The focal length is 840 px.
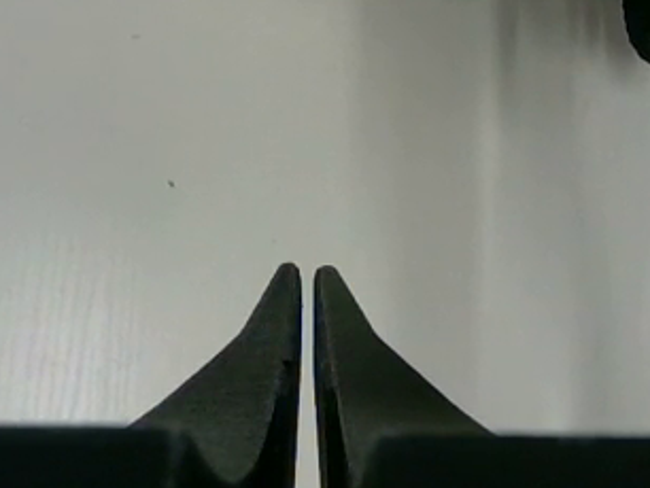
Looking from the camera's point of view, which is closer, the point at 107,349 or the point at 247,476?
the point at 247,476

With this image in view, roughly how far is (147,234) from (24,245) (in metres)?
0.06

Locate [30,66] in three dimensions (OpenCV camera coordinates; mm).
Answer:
(-121, -73, 338)

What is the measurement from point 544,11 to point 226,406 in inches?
21.36

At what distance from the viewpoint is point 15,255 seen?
0.34 metres

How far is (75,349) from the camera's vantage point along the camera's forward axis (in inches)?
13.87

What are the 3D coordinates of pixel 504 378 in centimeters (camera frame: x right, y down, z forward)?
(11.4, 8.5, 53.7)

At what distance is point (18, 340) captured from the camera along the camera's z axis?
1.103 feet

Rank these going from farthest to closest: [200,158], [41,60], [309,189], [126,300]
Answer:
[309,189]
[200,158]
[126,300]
[41,60]

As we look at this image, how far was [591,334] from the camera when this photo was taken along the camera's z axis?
1.980 feet

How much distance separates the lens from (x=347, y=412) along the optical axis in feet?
0.27

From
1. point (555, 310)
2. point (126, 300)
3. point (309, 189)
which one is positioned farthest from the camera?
point (555, 310)

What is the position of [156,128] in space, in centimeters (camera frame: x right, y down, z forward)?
(-7.7, -5.3, 37.6)

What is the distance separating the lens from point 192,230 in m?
0.39

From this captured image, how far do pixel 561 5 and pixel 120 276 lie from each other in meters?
0.39

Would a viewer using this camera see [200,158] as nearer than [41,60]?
No

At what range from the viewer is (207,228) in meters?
0.39

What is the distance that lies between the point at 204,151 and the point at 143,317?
82mm

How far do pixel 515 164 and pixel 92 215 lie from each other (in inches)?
11.71

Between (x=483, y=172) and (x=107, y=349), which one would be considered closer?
(x=107, y=349)

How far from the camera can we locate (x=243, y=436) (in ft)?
0.25

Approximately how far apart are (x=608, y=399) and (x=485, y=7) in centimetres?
29.9

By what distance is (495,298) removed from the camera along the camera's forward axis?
0.53 meters
